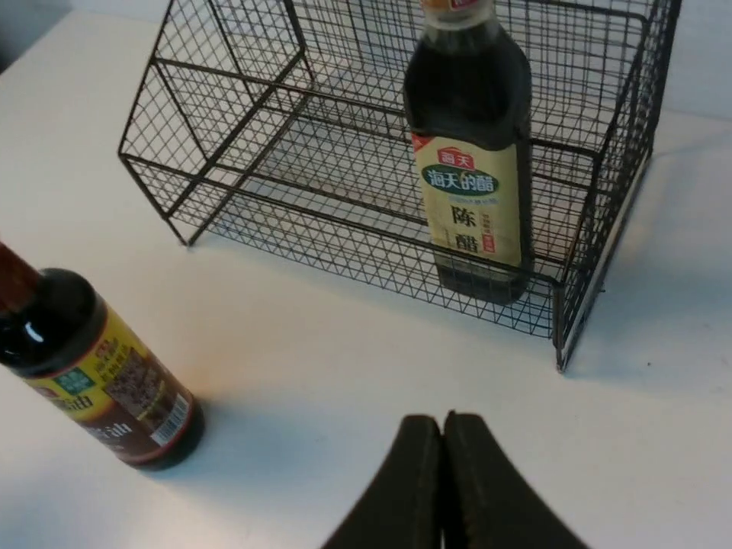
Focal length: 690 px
Q1. Range to the surface at column 579, row 123, in inches?
A1. 24.6 inches.

Q2. Can you estimate how far the surface at column 300, row 479 is from the surface at column 374, row 285, in inches?
A2. 6.7 inches.

Q3. The surface at column 300, row 479 is how far from the camera, in inches?
A3. 19.3 inches.

Q4. Estimate the distance between the camera and the surface at column 567, row 218. (in inches)
A4. 22.3 inches.

Q5. Is the surface at column 670, row 110 nearer to the camera than the surface at column 700, row 432, or the other way round?
A5. The surface at column 700, row 432.

Q6. How far is the surface at column 374, row 285 from me, looking through this camera, in inches?
A6. 22.7 inches.

Q7. Is it more than 30 inches from the camera to the surface at column 276, row 501?
A7. No.

